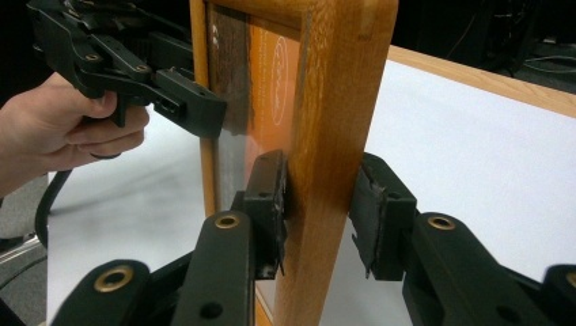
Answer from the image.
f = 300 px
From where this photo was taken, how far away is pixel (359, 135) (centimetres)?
8.0 centimetres
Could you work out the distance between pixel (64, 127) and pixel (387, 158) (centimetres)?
27.1 centimetres
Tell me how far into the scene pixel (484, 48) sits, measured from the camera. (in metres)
1.447 metres
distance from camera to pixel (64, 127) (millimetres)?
192 millimetres
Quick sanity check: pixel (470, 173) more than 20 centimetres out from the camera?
yes
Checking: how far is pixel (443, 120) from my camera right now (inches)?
13.2 inches
